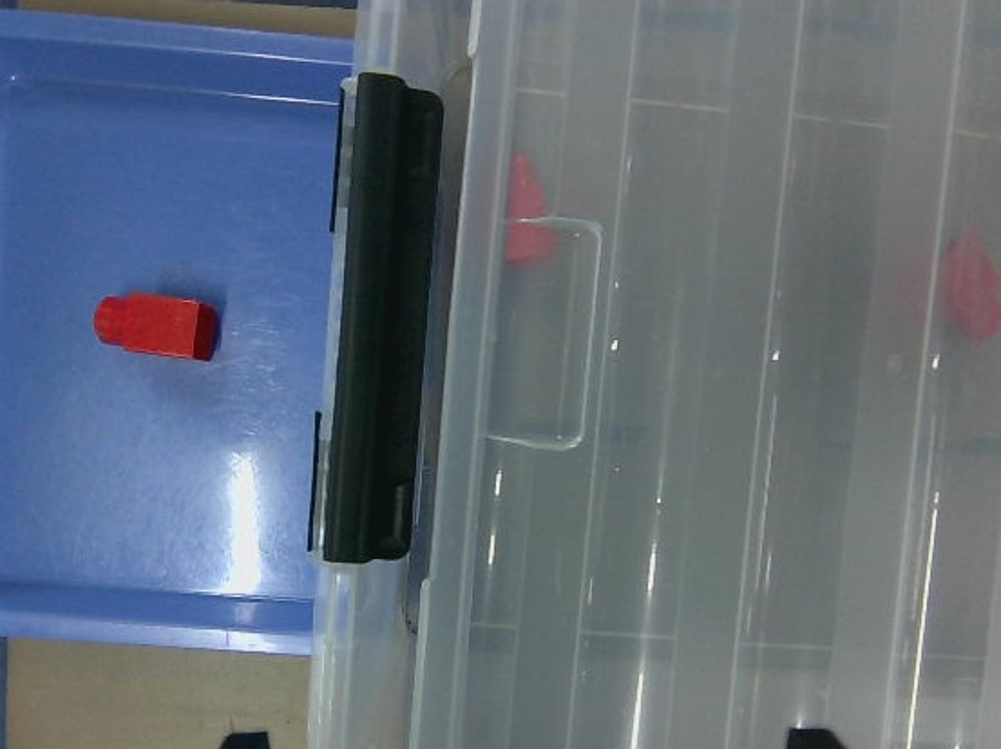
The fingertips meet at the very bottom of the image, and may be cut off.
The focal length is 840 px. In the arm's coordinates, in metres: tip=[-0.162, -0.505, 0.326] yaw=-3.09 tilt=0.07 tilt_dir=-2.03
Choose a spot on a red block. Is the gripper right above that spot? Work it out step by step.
Red block: pixel (143, 324)
Going straight down, the gripper lands at: (472, 509)
Error right in the picture ≈ -0.174 m
Error up in the picture ≈ 0.105 m
Picture right, in the arm's axes = (cos(yaw), sin(yaw)) = (cos(-3.09), sin(-3.09)) = (-0.999, -0.052)
Picture up, in the arm's axes = (-sin(yaw), cos(yaw)) = (0.052, -0.999)
Move = error right × picture right + error up × picture up = -0.174 × (-0.999, -0.052) + 0.105 × (0.052, -0.999) = (0.179, -0.096) m
Target = tip + move = (-0.162, -0.505) + (0.179, -0.096) = (0.017, -0.601) m
Distance to move = √(0.179² + (-0.096)²) = 0.203 m
Lined up (within 0.02 m)? 0.203 ≥ 0.02, so no
